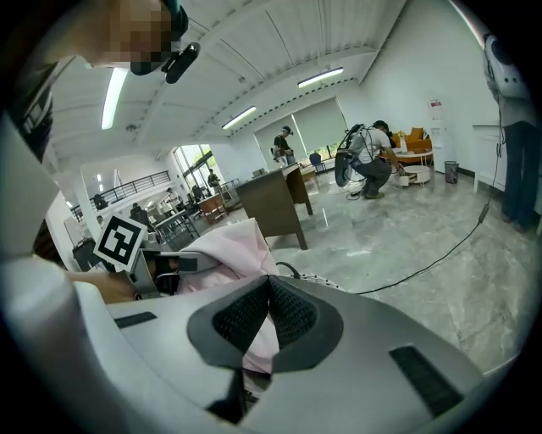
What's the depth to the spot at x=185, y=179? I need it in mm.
Depth: 5520 mm.
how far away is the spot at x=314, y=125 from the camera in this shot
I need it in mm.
It's 3913 mm away.
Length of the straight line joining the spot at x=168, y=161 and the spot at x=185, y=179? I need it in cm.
About 137.3 cm, straight-line.
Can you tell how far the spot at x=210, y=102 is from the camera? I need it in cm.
Somewhere near 230.9 cm.
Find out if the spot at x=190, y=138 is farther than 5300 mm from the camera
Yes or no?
No
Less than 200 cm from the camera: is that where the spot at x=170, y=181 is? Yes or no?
No
